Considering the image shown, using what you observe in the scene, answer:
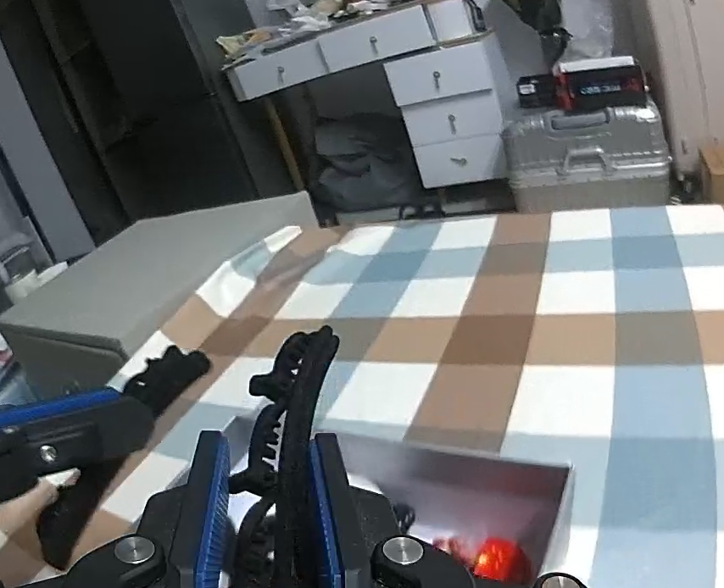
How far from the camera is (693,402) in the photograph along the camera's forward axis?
0.868ft

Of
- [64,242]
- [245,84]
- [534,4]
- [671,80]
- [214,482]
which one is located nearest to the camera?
[214,482]

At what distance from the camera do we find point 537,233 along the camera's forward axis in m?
0.512

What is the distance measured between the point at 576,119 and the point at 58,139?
252.9 centimetres

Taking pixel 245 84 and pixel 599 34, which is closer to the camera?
pixel 599 34

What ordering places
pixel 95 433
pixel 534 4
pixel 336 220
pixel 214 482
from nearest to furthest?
pixel 214 482
pixel 95 433
pixel 534 4
pixel 336 220

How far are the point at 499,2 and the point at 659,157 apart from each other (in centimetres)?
88.6

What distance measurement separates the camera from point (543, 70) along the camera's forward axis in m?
1.759

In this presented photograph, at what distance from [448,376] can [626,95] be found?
119.7 centimetres

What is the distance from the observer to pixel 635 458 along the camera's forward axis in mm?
247

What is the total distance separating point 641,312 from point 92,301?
597 millimetres

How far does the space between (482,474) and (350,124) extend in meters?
1.983

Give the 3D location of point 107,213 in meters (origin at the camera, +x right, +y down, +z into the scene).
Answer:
(-1.376, -0.453, 2.596)

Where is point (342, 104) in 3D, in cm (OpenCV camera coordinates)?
(-6.3, -82.0, 217.1)

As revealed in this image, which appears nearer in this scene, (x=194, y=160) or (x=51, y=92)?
(x=194, y=160)

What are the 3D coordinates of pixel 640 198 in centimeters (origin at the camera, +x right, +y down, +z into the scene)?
(76.7, -25.8, 126.6)

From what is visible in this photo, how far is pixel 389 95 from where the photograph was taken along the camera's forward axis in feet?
6.727

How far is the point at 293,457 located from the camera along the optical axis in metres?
0.118

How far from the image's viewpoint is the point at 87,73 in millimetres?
2134

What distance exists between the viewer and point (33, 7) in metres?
1.983

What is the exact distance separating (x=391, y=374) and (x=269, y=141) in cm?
190.6

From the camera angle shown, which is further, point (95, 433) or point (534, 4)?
point (534, 4)

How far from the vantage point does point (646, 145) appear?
1.203 m
